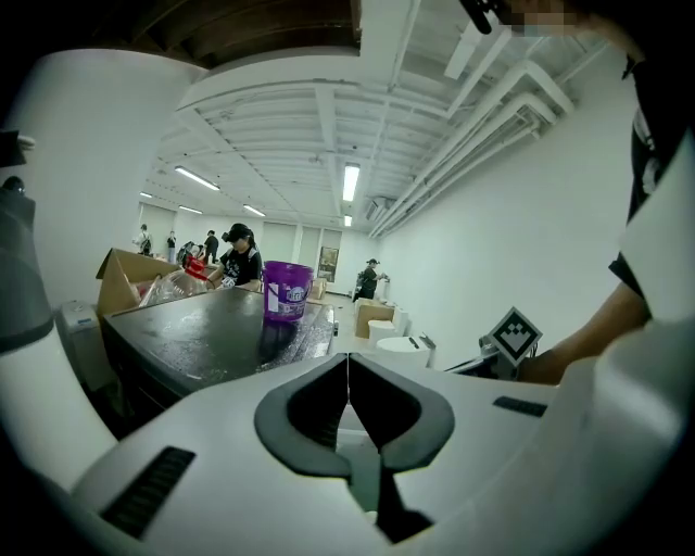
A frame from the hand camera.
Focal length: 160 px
Input: distance camera pixel x=487, y=316
Roughly is fine. Say it as you would aloud.
Output: one hundred fifteen centimetres
Input: From the camera, how far is pixel x=305, y=238? Roughly is fine. Say it as you would aloud.
Output: four hundred sixty centimetres
Input: Is pixel x=465, y=313 less than 70 centimetres out from the lens?
Output: nope
Input: Taking depth into account, what's the distance between pixel x=305, y=238 and pixel x=267, y=167? Roughly is fine. Say it as you would aloud.
Output: two hundred twenty-four centimetres
Input: Range to pixel x=463, y=198? Roughly is fine. Say it as you would aloud.
Output: one hundred sixty-two centimetres
Input: farther from camera: pixel x=394, y=324 or pixel x=497, y=281?
Output: pixel x=394, y=324
Input: Find the depth of pixel x=267, y=167. Roughly is fine. Say it as you would aloud.
Output: two hundred sixty centimetres
Input: Estimate how far pixel x=463, y=198 lies from pixel x=465, y=313 in the physical scene. Roughly is fine. Say it as you would aloud.
Output: one hundred thirty-five centimetres
